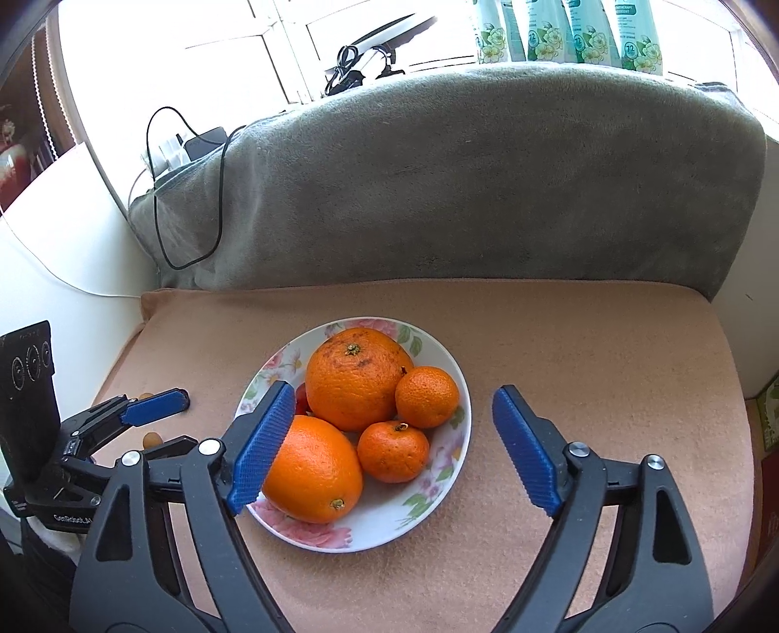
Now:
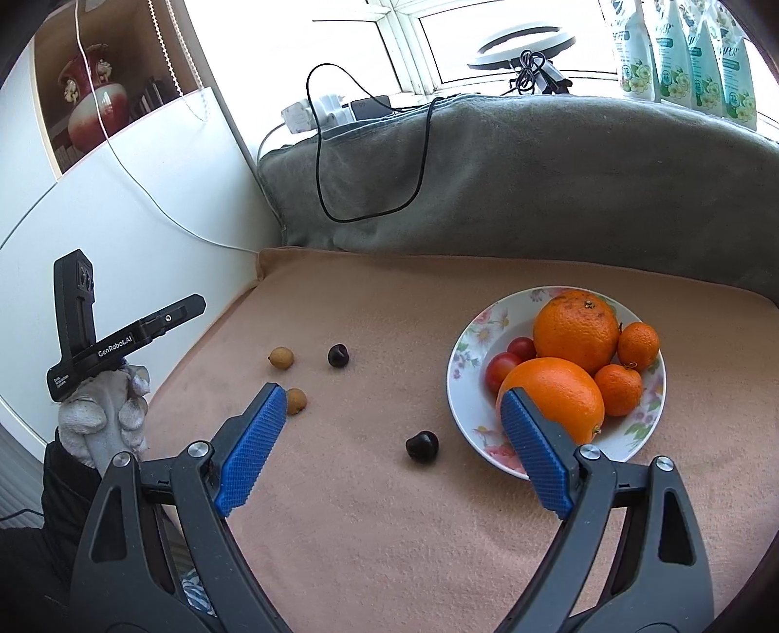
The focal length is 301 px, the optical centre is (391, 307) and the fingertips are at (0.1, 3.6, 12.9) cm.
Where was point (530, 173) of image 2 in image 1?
[307, 195]
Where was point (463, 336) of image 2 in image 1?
[252, 383]
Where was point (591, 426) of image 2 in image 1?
[329, 500]
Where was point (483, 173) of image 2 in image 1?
[265, 206]
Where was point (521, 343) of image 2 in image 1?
[302, 390]
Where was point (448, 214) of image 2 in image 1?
[251, 251]
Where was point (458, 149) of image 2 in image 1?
[249, 182]
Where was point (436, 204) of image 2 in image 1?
[244, 242]
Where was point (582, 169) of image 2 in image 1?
[363, 176]
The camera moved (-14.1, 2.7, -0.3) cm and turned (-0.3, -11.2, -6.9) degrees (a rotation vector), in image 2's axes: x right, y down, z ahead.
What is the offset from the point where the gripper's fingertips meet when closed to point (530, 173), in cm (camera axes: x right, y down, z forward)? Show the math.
Match in image 1: (307, 195)
Lens distortion: too large to triangulate
Depth ≈ 23.9 cm
Right of the camera ≈ 13.0 cm
Down from the camera ≈ -12.6 cm
From the fingertips = (right, down, depth) − fingertips = (13.0, -12.6, 23.9) − (0.1, 3.6, 12.9) = (12.9, -16.2, 11.0) cm
Would the fingertips close on that exact spot? no
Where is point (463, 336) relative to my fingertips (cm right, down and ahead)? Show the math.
Match in image 1: (252, 383)
Lens distortion: too large to triangulate
Depth ≈ 25.4 cm
Right of the camera = (x − centre x) × depth ÷ focal length = (463 − 391) × 25.4 ÷ 301 = 6.1 cm
Down from the camera = (y − centre y) × depth ÷ focal length = (336 − 307) × 25.4 ÷ 301 = 2.4 cm
From the fingertips = (right, down, depth) − fingertips = (6.1, 2.4, 25.4) − (0.1, 3.6, 12.9) = (6.0, -1.2, 12.5) cm
Would the fingertips close on that exact spot? no
